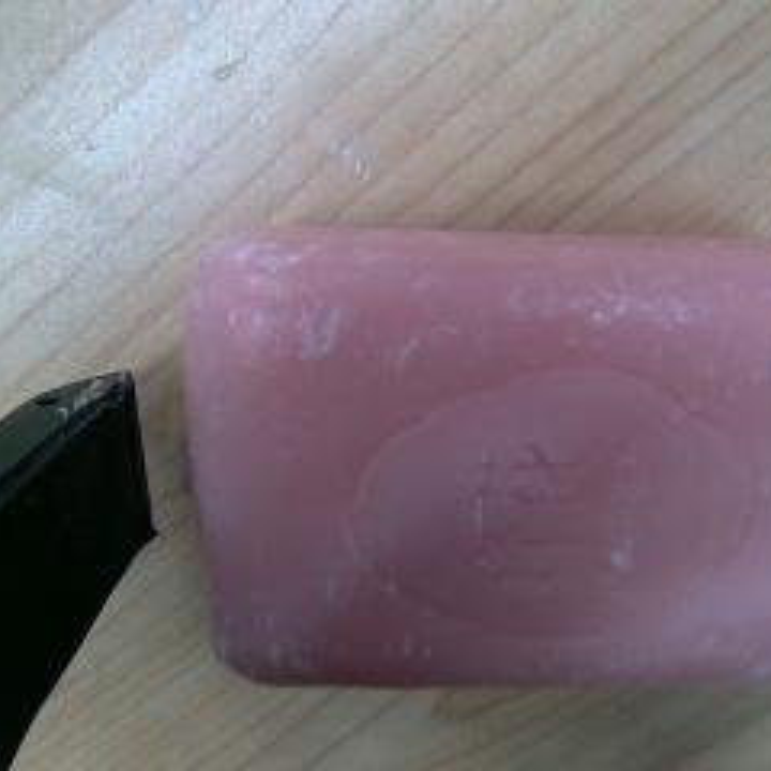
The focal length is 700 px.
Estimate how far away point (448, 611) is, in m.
0.067
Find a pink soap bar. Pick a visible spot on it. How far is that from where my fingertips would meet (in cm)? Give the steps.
Where the fingertips would meet: pixel (480, 398), depth: about 11.2 cm
Pink soap bar: pixel (547, 435), depth: about 6.2 cm
Forward = object depth - fingertip depth = 6.2 - 11.2 = -5.0 cm
Right of the fingertips: about 0.2 cm
Down from the fingertips: about 0.2 cm
Straight-line distance = sqrt(forward^2 + right^2 + down^2) = sqrt((-5.0)^2 + 0.2^2 + 0.2^2) = 5.0 cm
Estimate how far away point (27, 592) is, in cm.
6.5
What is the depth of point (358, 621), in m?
0.067
